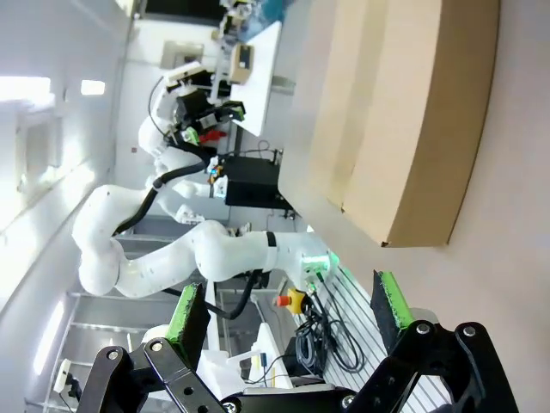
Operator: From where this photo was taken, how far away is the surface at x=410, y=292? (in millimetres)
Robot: 414 mm
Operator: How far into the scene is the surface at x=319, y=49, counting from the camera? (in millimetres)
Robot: 748 mm
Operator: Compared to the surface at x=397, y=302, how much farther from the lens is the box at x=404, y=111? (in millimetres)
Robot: 178 mm
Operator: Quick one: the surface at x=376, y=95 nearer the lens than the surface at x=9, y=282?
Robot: yes
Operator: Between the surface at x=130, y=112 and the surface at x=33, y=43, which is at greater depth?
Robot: the surface at x=130, y=112
